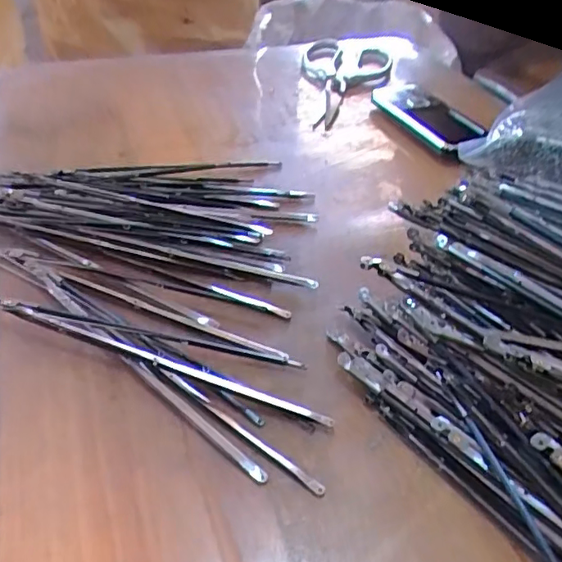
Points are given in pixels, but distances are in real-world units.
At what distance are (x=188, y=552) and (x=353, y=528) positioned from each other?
6.7cm

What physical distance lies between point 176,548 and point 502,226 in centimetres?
21.9

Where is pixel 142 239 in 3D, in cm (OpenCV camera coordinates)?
(-8.8, -2.6, 35.0)

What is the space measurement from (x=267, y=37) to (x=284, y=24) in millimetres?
57

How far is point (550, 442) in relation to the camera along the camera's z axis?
0.738ft

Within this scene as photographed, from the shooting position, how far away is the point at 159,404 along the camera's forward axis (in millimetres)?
267

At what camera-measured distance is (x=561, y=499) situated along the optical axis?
8.79 inches

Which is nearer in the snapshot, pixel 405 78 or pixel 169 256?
pixel 169 256

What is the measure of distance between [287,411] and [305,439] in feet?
0.05

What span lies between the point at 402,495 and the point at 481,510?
0.03m

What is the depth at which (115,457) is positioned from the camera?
0.814ft

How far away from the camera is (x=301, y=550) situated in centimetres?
21.8

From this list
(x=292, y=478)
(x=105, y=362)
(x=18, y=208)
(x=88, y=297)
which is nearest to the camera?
(x=292, y=478)

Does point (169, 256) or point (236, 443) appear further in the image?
point (169, 256)

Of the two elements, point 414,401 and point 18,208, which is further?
point 18,208

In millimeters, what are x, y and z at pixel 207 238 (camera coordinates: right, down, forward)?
(-47, -27, 357)

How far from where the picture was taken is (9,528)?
0.728 feet

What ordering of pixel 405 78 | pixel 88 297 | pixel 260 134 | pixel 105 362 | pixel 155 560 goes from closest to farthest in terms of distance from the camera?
pixel 155 560 → pixel 105 362 → pixel 88 297 → pixel 260 134 → pixel 405 78

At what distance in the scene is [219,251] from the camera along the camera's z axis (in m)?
0.35

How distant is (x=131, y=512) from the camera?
230mm

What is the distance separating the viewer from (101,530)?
0.733 ft

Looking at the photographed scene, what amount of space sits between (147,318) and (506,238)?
198 mm

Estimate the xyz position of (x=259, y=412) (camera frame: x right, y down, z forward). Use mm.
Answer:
(-10, 63, 265)
